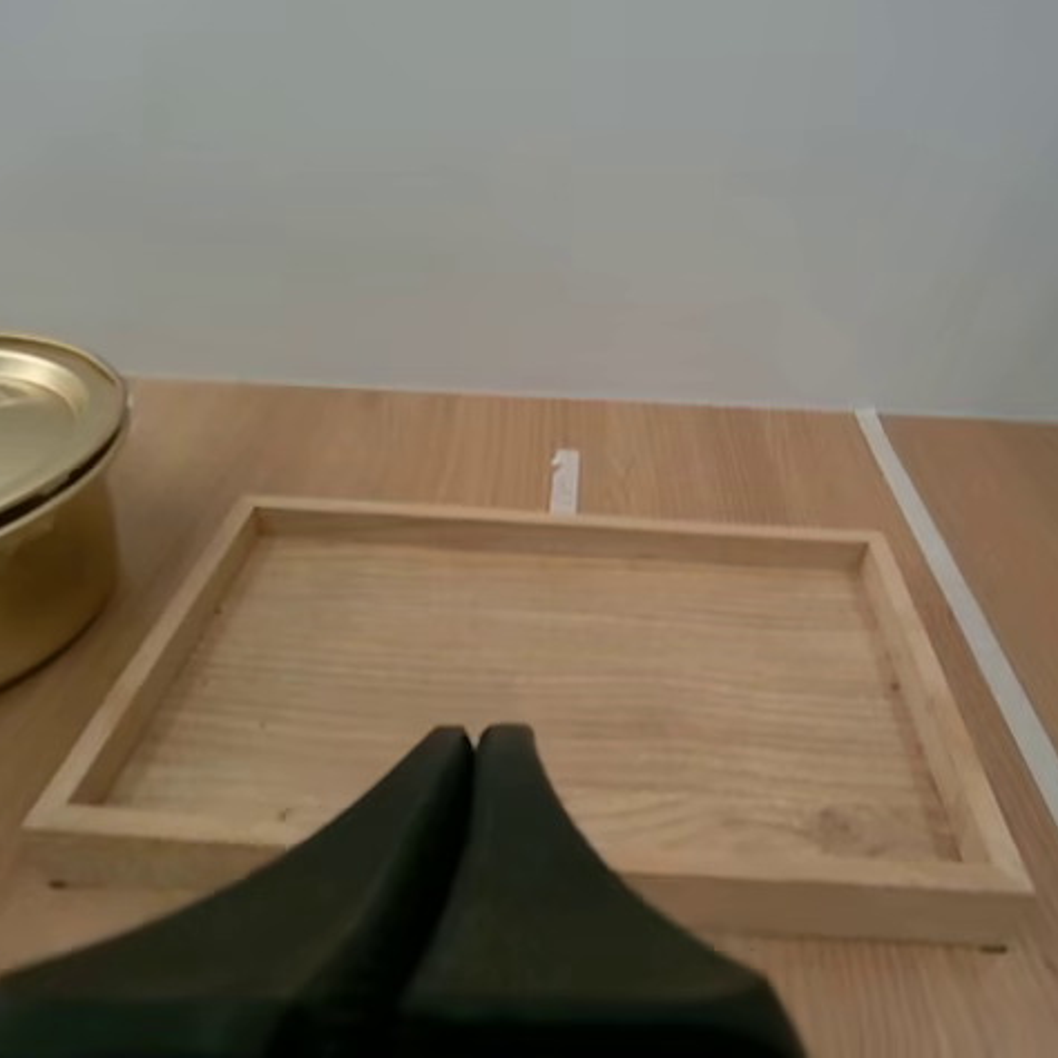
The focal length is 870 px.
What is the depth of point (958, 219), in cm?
42.2
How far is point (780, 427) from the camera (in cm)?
46.7
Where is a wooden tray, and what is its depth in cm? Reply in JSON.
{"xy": [733, 690], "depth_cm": 29.4}
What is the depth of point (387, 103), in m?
0.399
